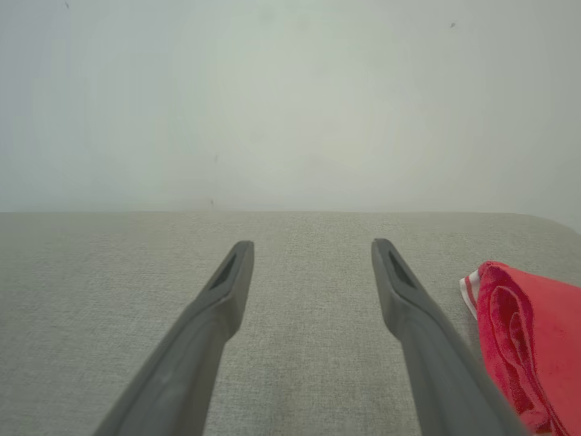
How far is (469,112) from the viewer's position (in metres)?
0.42

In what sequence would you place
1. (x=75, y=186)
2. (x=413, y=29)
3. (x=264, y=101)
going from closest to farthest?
(x=413, y=29), (x=264, y=101), (x=75, y=186)

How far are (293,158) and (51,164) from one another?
0.45 meters

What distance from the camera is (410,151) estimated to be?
18.45 inches

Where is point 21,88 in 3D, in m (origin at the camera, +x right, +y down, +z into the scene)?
(-0.431, -0.208, 0.495)

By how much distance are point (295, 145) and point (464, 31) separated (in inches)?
11.25

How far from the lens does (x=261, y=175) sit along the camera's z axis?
1.743ft

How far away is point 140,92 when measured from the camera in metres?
0.47

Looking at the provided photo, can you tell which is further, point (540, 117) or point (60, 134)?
point (60, 134)

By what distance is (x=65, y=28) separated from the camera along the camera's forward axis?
0.44m

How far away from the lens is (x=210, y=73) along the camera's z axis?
44.4cm

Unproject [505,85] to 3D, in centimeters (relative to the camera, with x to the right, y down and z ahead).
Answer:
(31.0, -19.3, 39.2)

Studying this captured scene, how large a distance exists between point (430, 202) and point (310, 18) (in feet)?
1.16

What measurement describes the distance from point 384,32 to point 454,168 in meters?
0.24

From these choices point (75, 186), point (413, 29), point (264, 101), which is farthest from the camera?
point (75, 186)

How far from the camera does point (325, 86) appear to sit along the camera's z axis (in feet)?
1.42

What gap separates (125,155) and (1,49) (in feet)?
0.74

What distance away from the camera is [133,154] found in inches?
21.20

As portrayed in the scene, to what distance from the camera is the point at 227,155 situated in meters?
0.52

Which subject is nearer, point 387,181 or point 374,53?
point 374,53

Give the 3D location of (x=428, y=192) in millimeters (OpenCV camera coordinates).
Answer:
(245, -45, 507)

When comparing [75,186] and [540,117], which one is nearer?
[540,117]

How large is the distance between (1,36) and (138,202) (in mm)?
315
